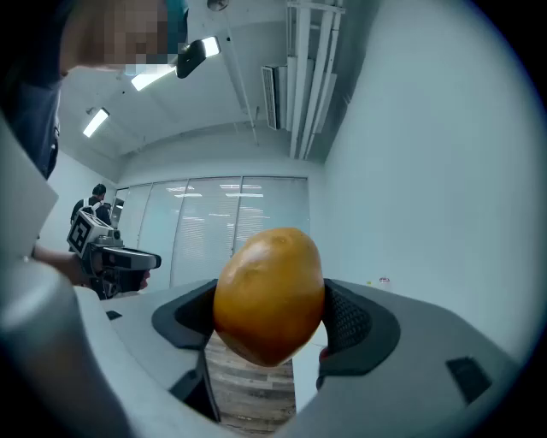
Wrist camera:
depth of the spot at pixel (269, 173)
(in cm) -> The camera is 217.0 cm from the spot at pixel (269, 173).
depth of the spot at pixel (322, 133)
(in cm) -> The camera is 219.4 cm from the spot at pixel (322, 133).
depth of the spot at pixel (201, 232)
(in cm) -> The camera is 200.0 cm from the spot at pixel (201, 232).
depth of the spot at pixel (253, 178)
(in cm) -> The camera is 218.7 cm from the spot at pixel (253, 178).
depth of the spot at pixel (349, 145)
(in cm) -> The camera is 115.8 cm from the spot at pixel (349, 145).
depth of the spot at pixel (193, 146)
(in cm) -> The camera is 252.4 cm from the spot at pixel (193, 146).
